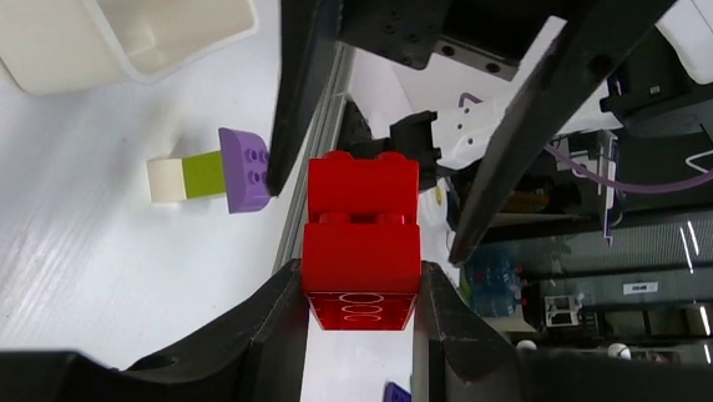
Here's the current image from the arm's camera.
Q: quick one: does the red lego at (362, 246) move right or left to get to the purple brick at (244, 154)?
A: left
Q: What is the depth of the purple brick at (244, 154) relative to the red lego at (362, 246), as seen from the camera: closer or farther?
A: farther
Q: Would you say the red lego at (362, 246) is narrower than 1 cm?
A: no
